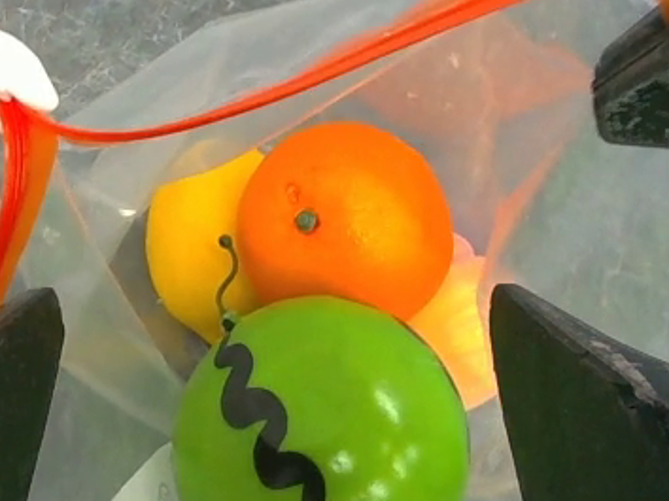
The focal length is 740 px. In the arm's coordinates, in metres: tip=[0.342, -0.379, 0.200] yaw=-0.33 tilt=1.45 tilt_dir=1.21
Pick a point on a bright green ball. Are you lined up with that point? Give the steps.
Bright green ball: pixel (320, 443)
Spot straight below the gripper: (231, 379)
Offset right in the picture ≈ 0.020 m
Offset up in the picture ≈ -0.018 m
Picture right, in the arm's axes = (cos(yaw), sin(yaw)) = (cos(-0.33), sin(-0.33)) = (0.946, -0.324)
Picture up, in the arm's axes = (-sin(yaw), cos(yaw)) = (0.324, 0.946)
Move = offset right · picture right + offset up · picture up = 0.020 · (0.946, -0.324) + (-0.018) · (0.324, 0.946) = (0.013, -0.024) m
New position = tip + move = (0.342, -0.379) + (0.013, -0.024) = (0.355, -0.403) m
Distance to move = √(0.013² + (-0.024)²) = 0.027 m
Lined up (within 0.02 m)? 0.027 ≥ 0.02, so no
